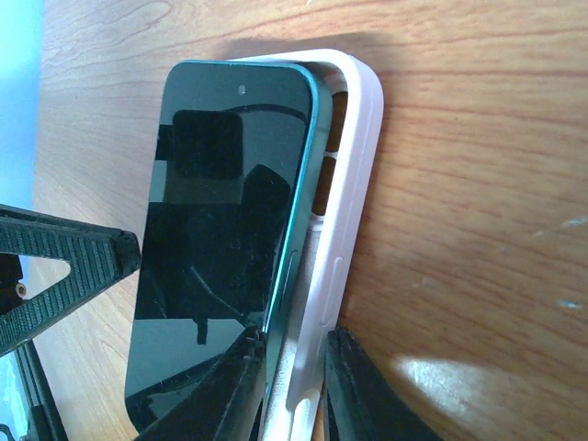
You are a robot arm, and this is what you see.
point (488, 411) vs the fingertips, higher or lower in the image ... lower
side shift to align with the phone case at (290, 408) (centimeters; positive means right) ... -0.2
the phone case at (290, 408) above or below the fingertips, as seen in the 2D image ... below
